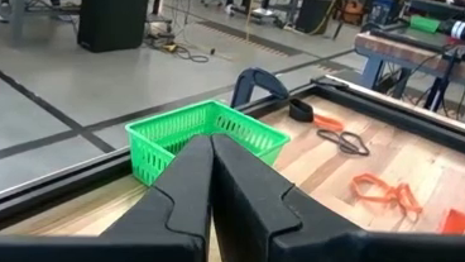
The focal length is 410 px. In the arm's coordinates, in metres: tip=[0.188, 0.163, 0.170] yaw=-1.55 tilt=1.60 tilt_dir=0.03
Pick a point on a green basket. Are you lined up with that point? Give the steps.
Green basket: at (207, 122)
Where the gripper would land if it went straight down: below the image
Gap right in the image ≈ 0.050 m
Gap up in the image ≈ 0.365 m
Image right, in the arm's axes = (cos(yaw), sin(yaw)) = (cos(-1.55), sin(-1.55)) = (0.021, -1.000)
Image up, in the arm's axes = (-sin(yaw), cos(yaw)) = (1.000, 0.021)
Move = gap right * image right + gap up * image up = 0.050 * (0.021, -1.000) + 0.365 * (1.000, 0.021) = (0.366, -0.042) m
New position = tip + move = (0.188, 0.163) + (0.366, -0.042) = (0.554, 0.121) m
Distance to move = sqrt(0.366^2 + (-0.042)^2) = 0.368 m
Lined up (within 0.02 m)? 0.368 >= 0.02, so no
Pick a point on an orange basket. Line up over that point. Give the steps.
Orange basket: at (464, 224)
Where the gripper would land if it went straight down: below the image
Gap right in the image ≈ 0.266 m
Gap up in the image ≈ 0.203 m
Image right, in the arm's axes = (cos(yaw), sin(yaw)) = (cos(-1.55), sin(-1.55)) = (0.021, -1.000)
Image up, in the arm's axes = (-sin(yaw), cos(yaw)) = (1.000, 0.021)
Move = gap right * image right + gap up * image up = 0.266 * (0.021, -1.000) + 0.203 * (1.000, 0.021) = (0.209, -0.262) m
New position = tip + move = (0.188, 0.163) + (0.209, -0.262) = (0.397, -0.099) m
Distance to move = sqrt(0.209^2 + (-0.262)^2) = 0.335 m
Lined up already (within 0.02 m)? 0.335 >= 0.02, so no
